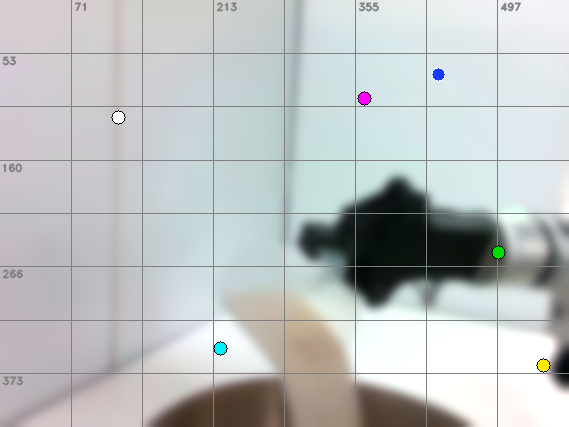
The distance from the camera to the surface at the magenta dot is 89.0cm.
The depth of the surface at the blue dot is 84.0cm.
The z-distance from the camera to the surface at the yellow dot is 70.3cm.
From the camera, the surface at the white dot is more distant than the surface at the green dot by 13.5cm.
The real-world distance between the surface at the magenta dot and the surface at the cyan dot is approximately 43.5cm.
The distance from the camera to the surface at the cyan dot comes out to 69.9cm.
